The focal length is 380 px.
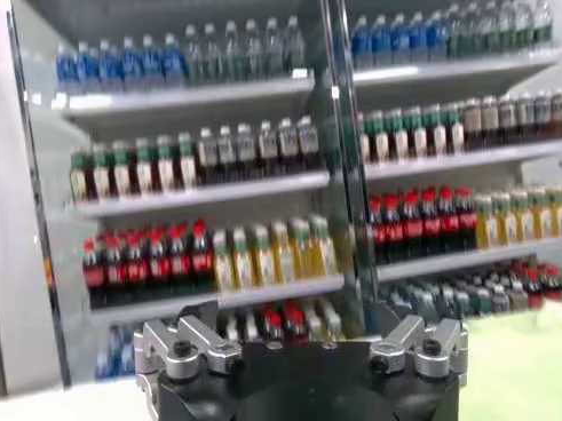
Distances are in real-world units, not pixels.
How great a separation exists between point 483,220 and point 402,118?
0.372 metres

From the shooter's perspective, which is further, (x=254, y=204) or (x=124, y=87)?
(x=254, y=204)

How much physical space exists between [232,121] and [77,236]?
23.58 inches

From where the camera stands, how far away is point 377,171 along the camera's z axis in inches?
39.58

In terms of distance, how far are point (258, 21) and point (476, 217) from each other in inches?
34.38

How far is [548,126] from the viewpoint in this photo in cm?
113.7

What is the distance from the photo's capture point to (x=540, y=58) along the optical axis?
1133 mm

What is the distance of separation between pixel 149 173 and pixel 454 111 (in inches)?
34.85

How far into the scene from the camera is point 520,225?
3.585 feet

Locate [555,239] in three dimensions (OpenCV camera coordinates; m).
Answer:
(0.790, 0.084, 1.085)

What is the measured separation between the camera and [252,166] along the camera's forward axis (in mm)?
1060

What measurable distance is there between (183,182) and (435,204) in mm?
703

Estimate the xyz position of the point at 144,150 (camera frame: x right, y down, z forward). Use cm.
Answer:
(-36.5, -16.0, 99.5)

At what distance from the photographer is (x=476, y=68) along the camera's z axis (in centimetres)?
110.5

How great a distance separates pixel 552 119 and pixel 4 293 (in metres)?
1.849

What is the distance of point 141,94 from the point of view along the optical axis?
1.004 metres

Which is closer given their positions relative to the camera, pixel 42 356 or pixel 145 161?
pixel 145 161

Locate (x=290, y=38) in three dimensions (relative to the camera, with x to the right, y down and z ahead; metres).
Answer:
(0.027, -0.516, 1.125)

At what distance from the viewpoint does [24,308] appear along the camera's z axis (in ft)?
4.144

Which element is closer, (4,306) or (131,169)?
(131,169)

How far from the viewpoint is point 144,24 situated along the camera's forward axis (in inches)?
43.65
